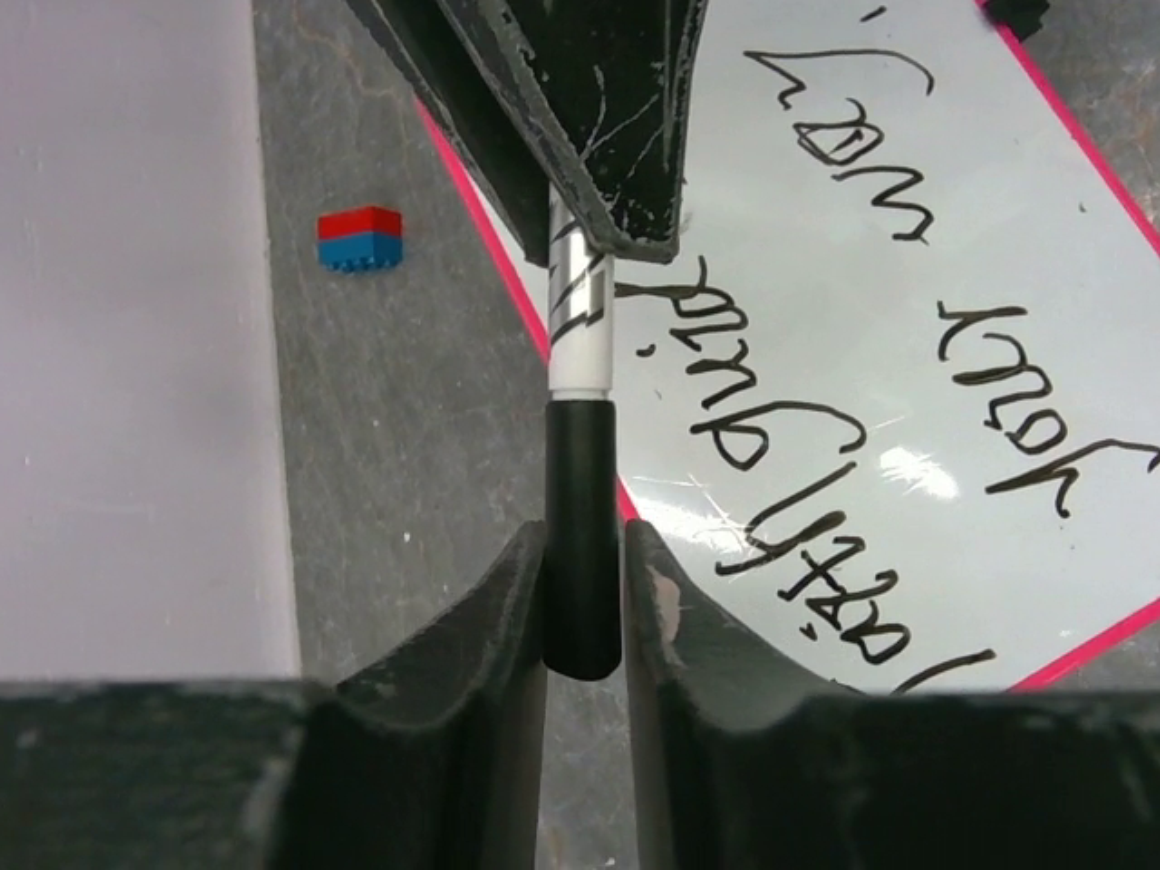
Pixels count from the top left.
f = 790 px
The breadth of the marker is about one centimetre.
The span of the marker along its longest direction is seven centimetres.
